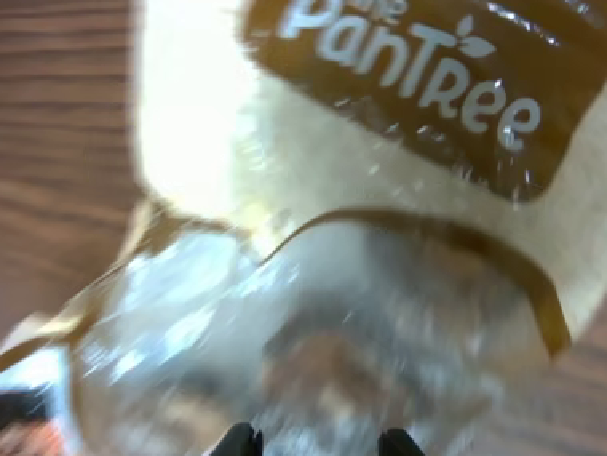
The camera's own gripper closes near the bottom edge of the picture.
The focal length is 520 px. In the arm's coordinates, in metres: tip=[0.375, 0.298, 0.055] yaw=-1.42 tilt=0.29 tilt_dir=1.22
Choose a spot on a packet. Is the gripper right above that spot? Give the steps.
Packet: at (436, 146)
Where the gripper would land: (380, 342)
Gap right in the image ≈ 0.011 m
Gap up in the image ≈ 0.051 m
Image right, in the arm's axes = (cos(yaw), sin(yaw)) = (cos(-1.42), sin(-1.42)) = (0.150, -0.989)
Image up, in the arm's axes = (-sin(yaw), cos(yaw)) = (0.989, 0.150)
Move = gap right * image right + gap up * image up = 0.011 * (0.150, -0.989) + 0.051 * (0.989, 0.150) = (0.052, -0.003) m
Goal = tip + move = (0.375, 0.298) + (0.052, -0.003) = (0.427, 0.295) m
Length of the move = sqrt(0.052^2 + (-0.003)^2) = 0.052 m
Lined up (within 0.02 m)? 0.052 >= 0.02, so no
